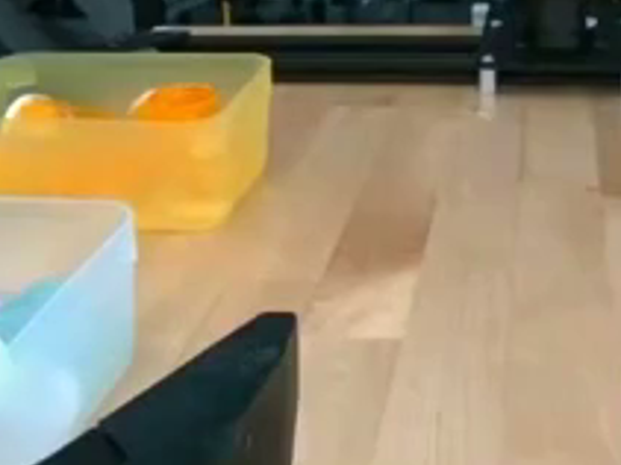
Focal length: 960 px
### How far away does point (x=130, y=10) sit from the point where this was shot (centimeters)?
~220.3 cm.

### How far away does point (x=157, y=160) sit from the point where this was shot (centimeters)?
~52.6 cm.

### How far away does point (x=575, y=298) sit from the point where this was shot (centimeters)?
~44.7 cm.

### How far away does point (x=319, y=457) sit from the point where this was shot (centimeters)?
~36.2 cm.

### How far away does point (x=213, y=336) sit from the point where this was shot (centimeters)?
~44.2 cm.

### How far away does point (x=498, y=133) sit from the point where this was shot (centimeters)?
~64.6 cm.

